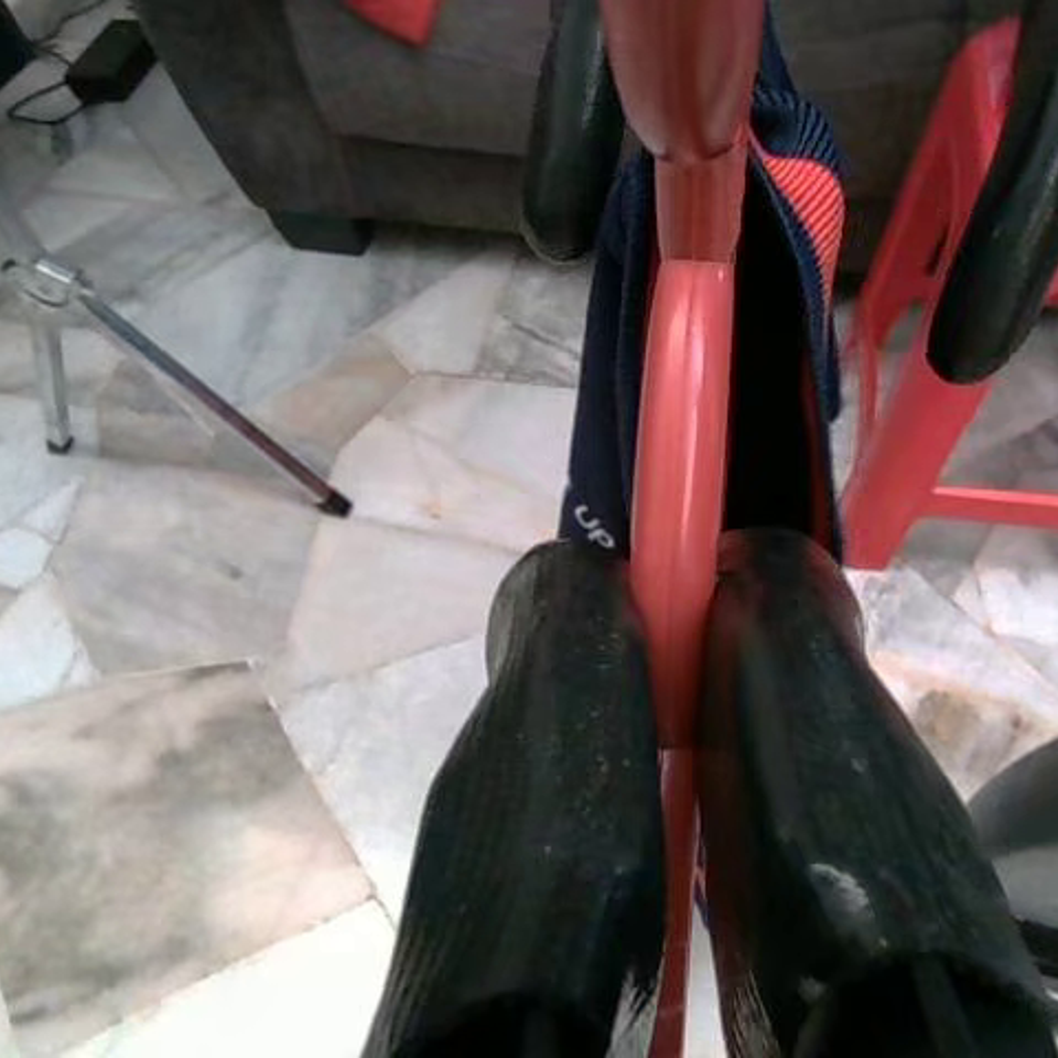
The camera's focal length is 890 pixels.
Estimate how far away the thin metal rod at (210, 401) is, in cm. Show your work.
Real size ≈ 34.7 cm
Edges: (76, 293), (346, 512)
Size in the image = √((346 - 76)² + (512 - 293)²) = 348 px
Depth = focal length × real size / size in the image = 890 × 34.7 / 348 = 88.7 cm
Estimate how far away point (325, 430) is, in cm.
110.5
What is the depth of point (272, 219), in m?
1.269
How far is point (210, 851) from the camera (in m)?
0.827
